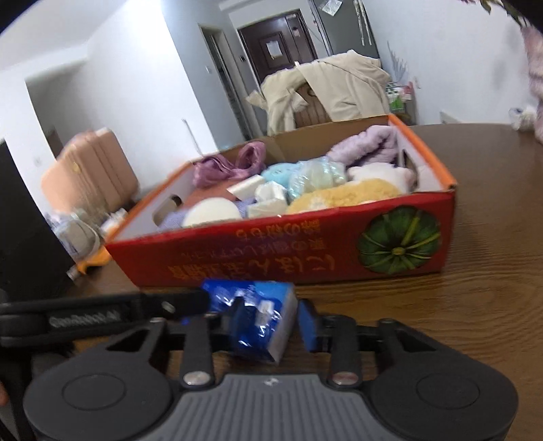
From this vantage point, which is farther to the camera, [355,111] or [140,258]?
[355,111]

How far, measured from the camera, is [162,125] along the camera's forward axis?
255.0 centimetres

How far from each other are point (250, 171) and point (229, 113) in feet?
10.452

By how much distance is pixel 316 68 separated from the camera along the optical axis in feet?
2.670

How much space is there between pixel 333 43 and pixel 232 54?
6.415ft

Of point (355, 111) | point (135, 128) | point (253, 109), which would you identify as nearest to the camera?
point (355, 111)

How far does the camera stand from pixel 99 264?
1.243 ft

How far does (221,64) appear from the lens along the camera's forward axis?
9.707 ft

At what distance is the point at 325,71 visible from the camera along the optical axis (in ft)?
2.639

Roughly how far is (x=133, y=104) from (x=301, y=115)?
2.641 meters

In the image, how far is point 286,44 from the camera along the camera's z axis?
11.028ft

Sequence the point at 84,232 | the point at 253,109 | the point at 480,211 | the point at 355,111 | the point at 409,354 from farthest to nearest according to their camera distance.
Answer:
the point at 253,109 > the point at 355,111 > the point at 84,232 > the point at 480,211 > the point at 409,354

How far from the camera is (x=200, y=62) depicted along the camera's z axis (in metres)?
2.374

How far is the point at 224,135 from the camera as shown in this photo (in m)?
2.854

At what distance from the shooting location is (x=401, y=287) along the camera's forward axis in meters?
0.165

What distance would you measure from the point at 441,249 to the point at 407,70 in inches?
74.67

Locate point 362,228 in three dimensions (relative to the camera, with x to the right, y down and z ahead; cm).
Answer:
(5.4, -1.0, 14.6)

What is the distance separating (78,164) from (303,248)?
24.01 inches

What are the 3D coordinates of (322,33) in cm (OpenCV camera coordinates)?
(53.6, -227.6, 196.3)

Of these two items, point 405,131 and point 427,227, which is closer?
point 427,227

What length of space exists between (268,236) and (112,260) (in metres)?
0.343

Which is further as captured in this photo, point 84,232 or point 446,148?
point 84,232

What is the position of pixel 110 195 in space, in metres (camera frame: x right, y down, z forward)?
(-0.408, -0.125, 0.533)
